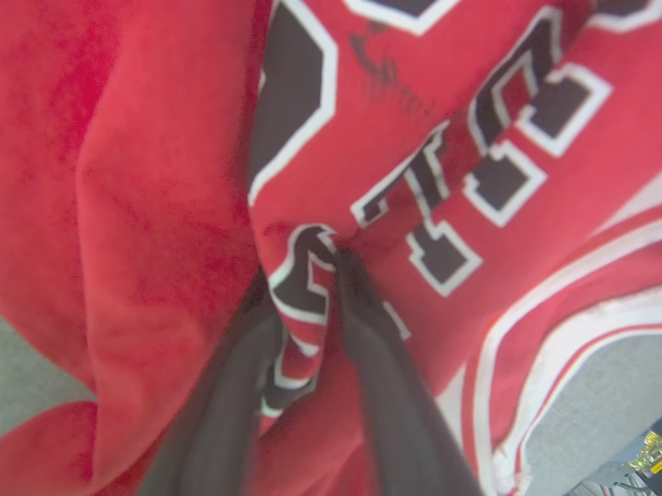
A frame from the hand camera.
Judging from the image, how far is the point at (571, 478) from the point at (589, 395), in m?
I'd say 0.059 metres.

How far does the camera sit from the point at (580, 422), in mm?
About 133 millimetres.

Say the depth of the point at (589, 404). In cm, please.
It's about 12.9 centimetres away.

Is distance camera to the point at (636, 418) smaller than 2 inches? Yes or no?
no

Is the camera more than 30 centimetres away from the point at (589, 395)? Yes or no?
no

